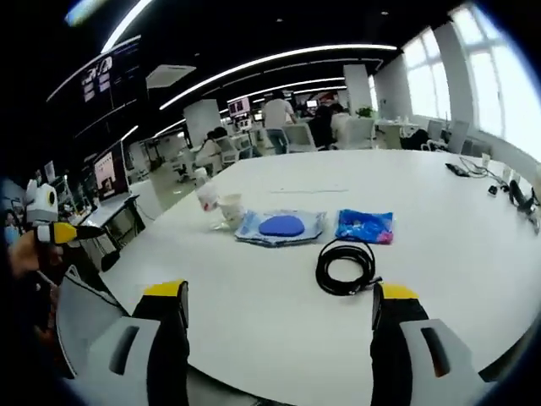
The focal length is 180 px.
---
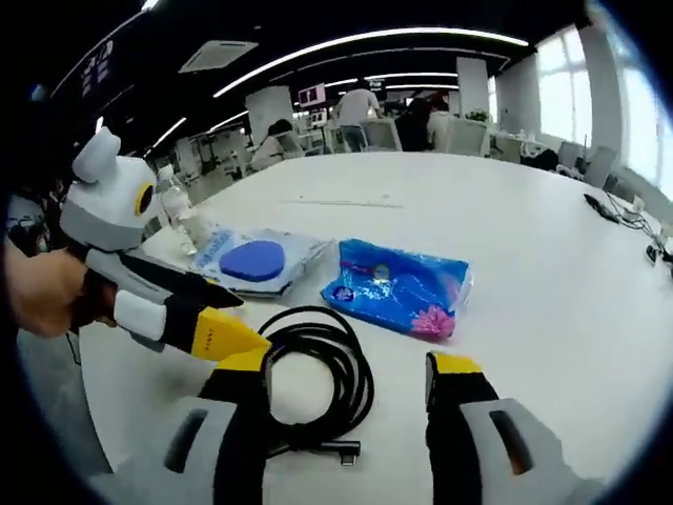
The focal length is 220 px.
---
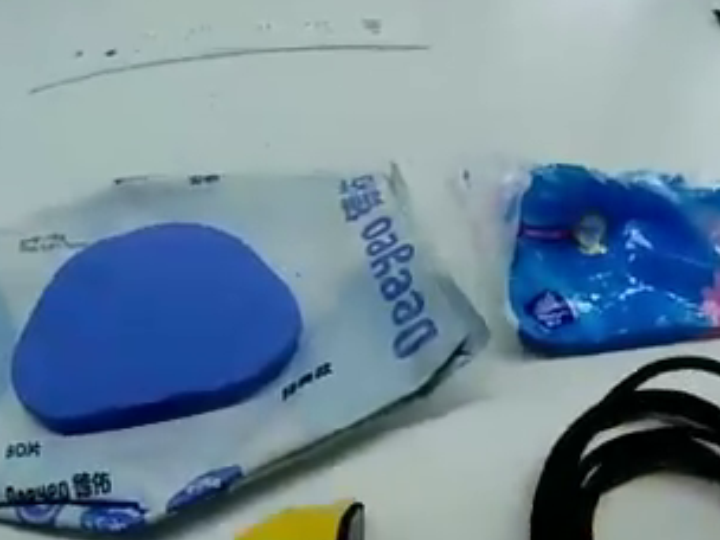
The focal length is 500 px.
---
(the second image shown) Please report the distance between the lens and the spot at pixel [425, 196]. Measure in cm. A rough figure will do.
42 centimeters.
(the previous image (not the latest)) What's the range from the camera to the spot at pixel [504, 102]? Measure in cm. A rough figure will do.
325 centimeters.
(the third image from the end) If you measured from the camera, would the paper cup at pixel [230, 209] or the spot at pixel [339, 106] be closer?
The paper cup at pixel [230, 209].
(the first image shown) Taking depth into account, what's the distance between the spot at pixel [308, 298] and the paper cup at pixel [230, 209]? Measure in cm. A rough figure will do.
28 centimeters.
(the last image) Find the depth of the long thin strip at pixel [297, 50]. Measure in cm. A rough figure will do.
31 centimeters.
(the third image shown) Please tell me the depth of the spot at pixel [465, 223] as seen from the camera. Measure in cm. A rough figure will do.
22 centimeters.
